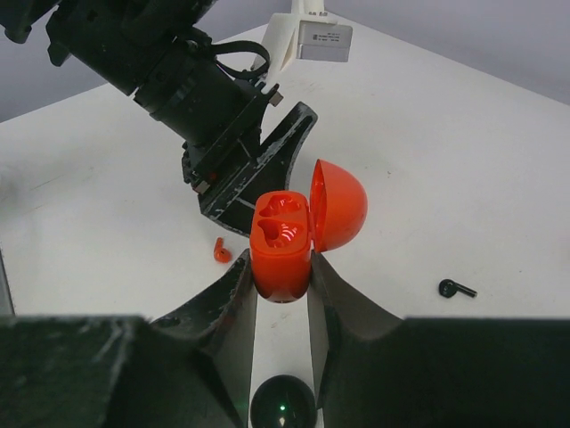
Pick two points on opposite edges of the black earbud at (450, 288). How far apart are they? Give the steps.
Real span ≈ 2.9 cm
Edge pixels: (438, 288), (471, 288)
Apparent span = 471 − 438 = 33 px
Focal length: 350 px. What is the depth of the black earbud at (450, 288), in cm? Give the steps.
Depth = focal length × real span ÷ apparent span = 350 × 2.9 ÷ 33 = 30.8 cm
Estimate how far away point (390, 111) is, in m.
0.50
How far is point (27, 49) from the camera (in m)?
0.59
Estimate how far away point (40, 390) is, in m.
0.03
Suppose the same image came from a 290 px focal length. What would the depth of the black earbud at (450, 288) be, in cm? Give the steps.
Depth = focal length × real span ÷ apparent span = 290 × 2.9 ÷ 33 = 25.5 cm
